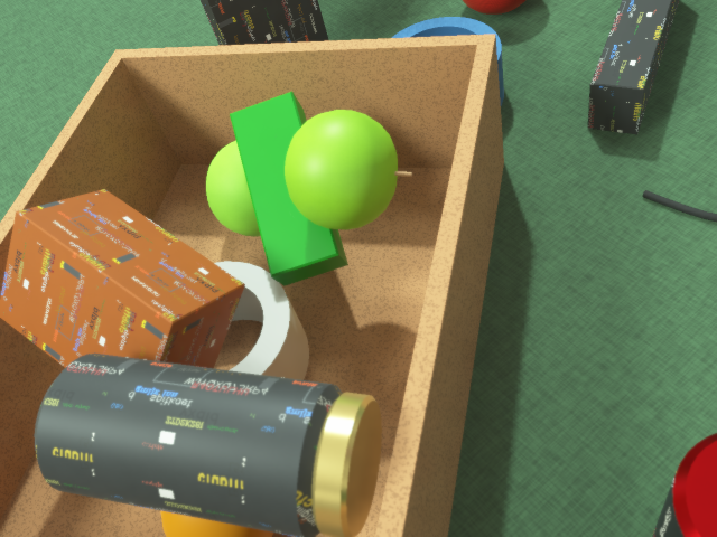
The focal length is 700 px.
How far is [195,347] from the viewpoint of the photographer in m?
0.399

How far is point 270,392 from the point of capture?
0.313m

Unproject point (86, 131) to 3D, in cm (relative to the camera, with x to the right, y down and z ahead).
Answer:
(-20.0, -10.1, 51.9)

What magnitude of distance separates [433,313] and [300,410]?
0.282 ft

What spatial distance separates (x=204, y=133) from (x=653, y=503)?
43.9 cm

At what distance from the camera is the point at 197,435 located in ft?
0.994

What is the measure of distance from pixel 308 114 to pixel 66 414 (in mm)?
316

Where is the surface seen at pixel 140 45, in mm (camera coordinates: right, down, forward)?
(-244, -250, 789)

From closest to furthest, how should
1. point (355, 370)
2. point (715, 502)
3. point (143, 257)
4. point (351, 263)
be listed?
1. point (715, 502)
2. point (143, 257)
3. point (355, 370)
4. point (351, 263)

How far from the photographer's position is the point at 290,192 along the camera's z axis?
420 mm

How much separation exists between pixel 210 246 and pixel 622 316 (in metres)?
0.317

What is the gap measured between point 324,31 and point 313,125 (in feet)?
0.920

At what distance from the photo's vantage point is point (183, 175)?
63.4 cm

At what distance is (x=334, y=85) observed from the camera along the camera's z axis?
20.72 inches

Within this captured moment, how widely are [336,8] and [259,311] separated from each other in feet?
1.318

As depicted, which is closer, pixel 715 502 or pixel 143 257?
pixel 715 502

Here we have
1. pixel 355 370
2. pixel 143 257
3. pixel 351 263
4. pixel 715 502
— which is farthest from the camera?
pixel 351 263

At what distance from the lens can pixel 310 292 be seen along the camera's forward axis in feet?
1.712

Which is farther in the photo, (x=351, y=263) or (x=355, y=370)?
(x=351, y=263)

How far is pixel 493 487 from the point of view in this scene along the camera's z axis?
0.410 meters

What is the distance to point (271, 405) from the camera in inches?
12.03

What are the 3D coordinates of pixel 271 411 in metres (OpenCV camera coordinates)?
(-0.037, 0.061, 0.303)
